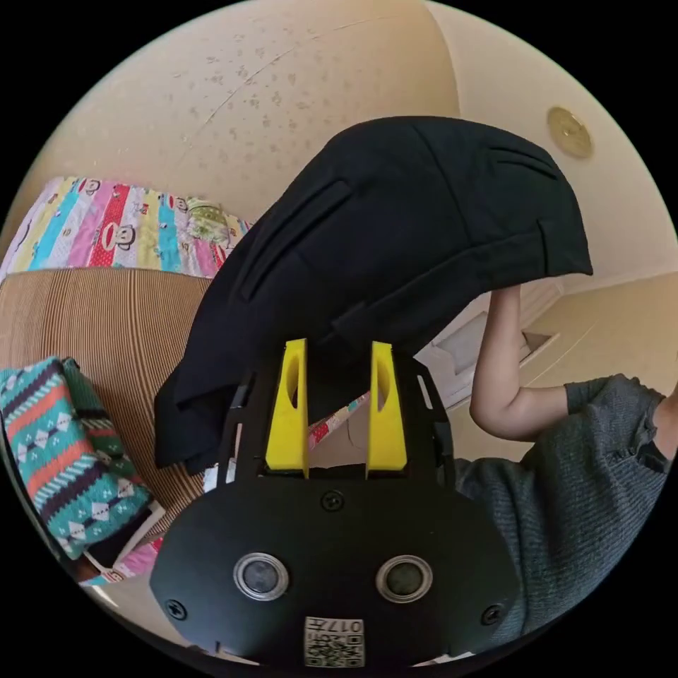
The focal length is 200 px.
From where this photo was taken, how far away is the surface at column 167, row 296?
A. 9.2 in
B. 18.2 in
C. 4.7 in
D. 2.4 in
B.
